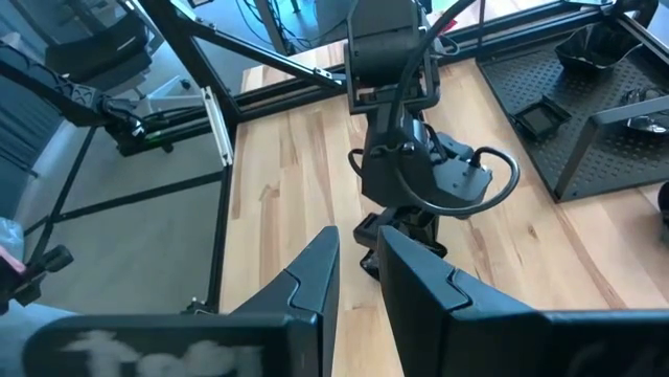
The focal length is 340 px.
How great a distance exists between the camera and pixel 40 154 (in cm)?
244.9

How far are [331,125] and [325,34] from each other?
1626 millimetres

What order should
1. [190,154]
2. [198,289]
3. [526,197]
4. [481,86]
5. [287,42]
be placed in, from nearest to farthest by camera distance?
[526,197] → [481,86] → [198,289] → [287,42] → [190,154]

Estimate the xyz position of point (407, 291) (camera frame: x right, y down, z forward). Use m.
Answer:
(0.018, 0.025, 0.081)

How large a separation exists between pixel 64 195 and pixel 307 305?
2.719 meters

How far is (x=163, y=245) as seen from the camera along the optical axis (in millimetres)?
1693

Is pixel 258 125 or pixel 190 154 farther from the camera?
pixel 190 154

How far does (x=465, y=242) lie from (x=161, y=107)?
8.107 feet

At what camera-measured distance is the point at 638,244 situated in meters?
0.397

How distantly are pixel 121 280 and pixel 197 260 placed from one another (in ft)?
1.340

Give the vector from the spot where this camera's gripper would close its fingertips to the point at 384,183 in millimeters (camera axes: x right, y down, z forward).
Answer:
(33, -20, 179)

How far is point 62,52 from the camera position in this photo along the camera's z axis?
189.5cm

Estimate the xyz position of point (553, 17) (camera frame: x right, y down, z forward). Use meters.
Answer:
(0.415, -0.316, 0.633)

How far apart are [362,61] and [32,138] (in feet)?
10.034

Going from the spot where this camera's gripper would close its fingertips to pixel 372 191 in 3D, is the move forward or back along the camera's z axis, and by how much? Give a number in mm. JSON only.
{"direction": "forward", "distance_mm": 185}

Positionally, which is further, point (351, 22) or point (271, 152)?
point (271, 152)

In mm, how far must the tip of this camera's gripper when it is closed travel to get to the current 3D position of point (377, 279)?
365

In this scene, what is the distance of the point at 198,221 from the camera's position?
172.3 centimetres

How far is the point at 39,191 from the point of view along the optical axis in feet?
7.448

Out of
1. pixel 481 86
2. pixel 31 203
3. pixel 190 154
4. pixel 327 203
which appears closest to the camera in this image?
pixel 327 203

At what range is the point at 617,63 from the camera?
538 millimetres

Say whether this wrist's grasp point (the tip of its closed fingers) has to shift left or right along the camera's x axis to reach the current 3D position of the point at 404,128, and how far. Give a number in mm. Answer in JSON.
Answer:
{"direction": "right", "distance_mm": 46}

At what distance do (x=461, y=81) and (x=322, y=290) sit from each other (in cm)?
64.1

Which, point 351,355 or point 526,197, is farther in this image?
point 526,197

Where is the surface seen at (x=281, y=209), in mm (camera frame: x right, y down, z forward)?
(-85, 40, 567)

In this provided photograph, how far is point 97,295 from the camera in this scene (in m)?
1.626

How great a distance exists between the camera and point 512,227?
44.8 centimetres
